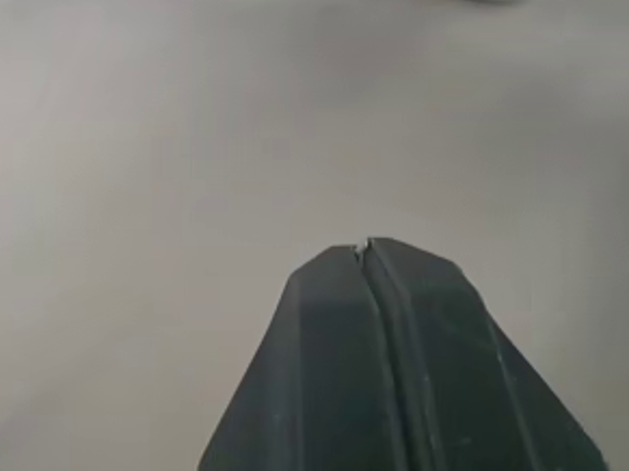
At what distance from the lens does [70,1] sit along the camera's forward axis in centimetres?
34.7

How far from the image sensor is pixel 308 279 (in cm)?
8.2

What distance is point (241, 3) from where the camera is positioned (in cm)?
37.0

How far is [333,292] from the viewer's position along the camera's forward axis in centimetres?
7.8

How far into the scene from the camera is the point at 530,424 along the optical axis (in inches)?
2.58

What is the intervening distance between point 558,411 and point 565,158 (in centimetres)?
25.0

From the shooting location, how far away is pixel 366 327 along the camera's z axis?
0.07 metres

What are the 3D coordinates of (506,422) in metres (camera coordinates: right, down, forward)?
(0.015, 0.014, 0.065)

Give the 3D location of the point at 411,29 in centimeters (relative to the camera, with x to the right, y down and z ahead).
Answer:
(4.3, -9.1, 37.6)

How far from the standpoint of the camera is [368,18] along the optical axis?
1.239 ft

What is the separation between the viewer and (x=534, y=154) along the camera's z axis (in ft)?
0.99

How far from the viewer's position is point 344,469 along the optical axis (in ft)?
0.20

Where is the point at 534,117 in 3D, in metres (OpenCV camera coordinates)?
(0.083, -0.045, 0.325)
